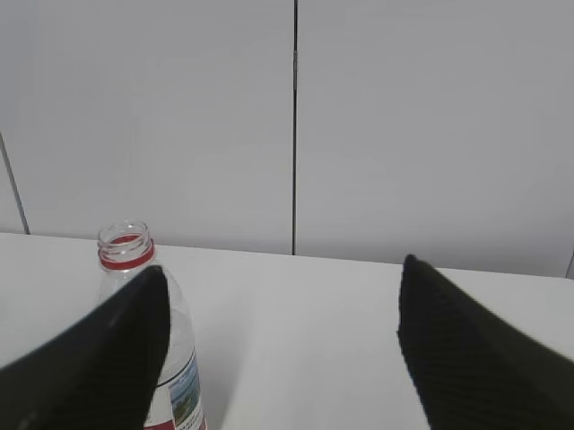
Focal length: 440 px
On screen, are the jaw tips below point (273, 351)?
No
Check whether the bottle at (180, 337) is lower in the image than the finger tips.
Yes
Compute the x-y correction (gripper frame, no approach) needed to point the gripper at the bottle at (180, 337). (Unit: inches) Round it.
left 3 / down 5
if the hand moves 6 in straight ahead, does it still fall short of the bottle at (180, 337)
No
